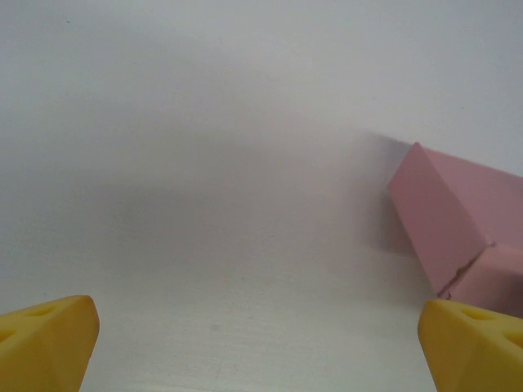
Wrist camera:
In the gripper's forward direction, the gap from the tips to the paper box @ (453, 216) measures 3.4in.
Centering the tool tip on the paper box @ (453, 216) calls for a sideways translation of 4.1in right.
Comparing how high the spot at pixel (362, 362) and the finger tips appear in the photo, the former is lower.
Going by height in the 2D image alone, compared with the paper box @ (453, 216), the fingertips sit lower.
